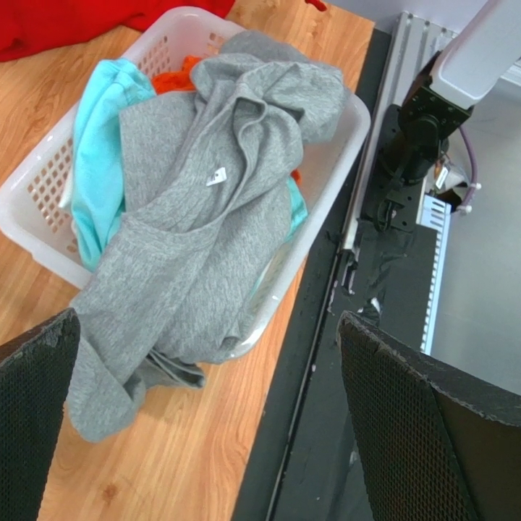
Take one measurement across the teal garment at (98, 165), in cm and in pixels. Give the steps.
Actual size ≈ 18.9 cm
Endpoints: (78, 243), (127, 60)
Size in pixels = √((127 − 78)² + (243 − 60)²) = 189 px
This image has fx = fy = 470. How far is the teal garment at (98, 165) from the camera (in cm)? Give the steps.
Distance from the camera = focal length × actual size / size in pixels = 470 × 18.9 / 189 = 47.0 cm
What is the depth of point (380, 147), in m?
0.63
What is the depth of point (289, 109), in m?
0.44
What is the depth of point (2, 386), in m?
0.10
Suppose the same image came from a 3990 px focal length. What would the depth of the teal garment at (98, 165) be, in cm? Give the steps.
Distance from the camera = focal length × actual size / size in pixels = 3990 × 18.9 / 189 = 399.0 cm
